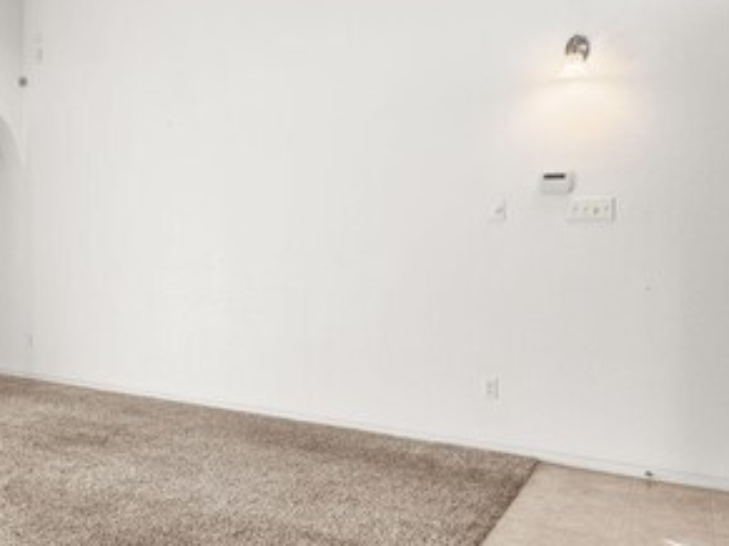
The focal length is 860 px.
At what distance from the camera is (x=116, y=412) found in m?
5.25

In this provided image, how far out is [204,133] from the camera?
5.44 metres

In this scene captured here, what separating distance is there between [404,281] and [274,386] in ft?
3.63

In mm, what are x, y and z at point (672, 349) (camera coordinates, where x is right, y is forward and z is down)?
(1362, 4259, 341)

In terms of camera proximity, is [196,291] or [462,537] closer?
[462,537]

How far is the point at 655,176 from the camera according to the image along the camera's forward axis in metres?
4.26

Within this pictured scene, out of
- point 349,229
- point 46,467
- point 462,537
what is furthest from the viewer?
point 349,229

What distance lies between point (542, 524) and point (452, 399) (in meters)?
1.17

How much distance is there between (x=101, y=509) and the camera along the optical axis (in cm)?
350

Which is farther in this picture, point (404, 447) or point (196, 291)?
point (196, 291)

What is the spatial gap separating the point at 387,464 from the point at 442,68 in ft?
6.82

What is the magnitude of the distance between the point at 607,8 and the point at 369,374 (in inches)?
88.3

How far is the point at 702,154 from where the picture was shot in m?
4.17

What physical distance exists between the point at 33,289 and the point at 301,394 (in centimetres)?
243

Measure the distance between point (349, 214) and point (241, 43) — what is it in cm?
132

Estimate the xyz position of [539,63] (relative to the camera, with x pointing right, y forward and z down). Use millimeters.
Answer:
(837, 4449, -1041)

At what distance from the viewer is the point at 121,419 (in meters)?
5.07

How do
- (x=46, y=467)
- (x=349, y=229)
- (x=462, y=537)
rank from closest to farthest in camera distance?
(x=462, y=537)
(x=46, y=467)
(x=349, y=229)

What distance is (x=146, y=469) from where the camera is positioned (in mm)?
4110

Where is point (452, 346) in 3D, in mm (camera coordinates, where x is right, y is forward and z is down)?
(436, 4735, 387)

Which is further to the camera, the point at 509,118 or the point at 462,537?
the point at 509,118

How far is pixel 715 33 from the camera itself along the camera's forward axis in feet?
13.5

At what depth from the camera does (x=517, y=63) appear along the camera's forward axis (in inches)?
177
